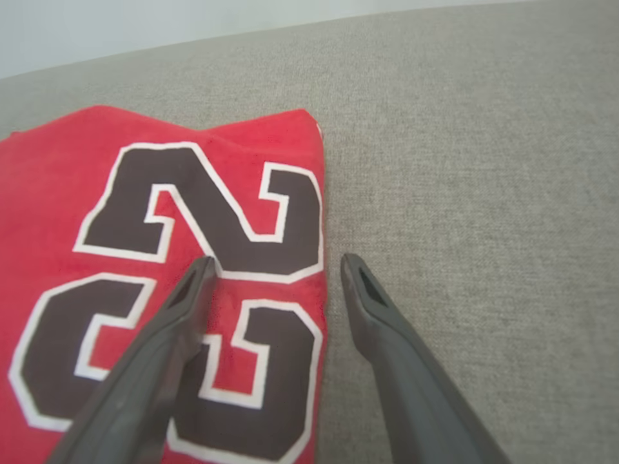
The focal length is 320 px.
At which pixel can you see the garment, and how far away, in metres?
(37, 270), 0.097 metres

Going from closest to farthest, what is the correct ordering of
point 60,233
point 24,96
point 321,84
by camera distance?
point 60,233 → point 321,84 → point 24,96

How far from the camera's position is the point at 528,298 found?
101 millimetres

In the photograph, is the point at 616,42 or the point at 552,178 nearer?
the point at 552,178

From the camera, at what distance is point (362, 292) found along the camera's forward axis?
8.8cm

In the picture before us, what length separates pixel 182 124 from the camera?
18.8 centimetres

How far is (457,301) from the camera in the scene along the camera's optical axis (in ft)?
0.340

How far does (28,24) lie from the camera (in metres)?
0.507

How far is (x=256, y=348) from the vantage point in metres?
0.080

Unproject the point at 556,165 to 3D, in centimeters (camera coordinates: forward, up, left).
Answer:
(13.4, 2.7, -10.1)

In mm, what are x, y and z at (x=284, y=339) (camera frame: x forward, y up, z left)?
(83, -29, 7)

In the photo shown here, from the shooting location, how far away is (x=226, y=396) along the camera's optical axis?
0.241 ft

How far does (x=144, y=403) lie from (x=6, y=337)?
6.4 centimetres

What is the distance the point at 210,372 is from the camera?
0.077 m

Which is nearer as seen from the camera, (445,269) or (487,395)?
(487,395)

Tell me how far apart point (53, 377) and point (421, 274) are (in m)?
0.114

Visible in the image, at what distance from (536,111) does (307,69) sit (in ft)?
0.445

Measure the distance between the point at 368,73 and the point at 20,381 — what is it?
0.221m
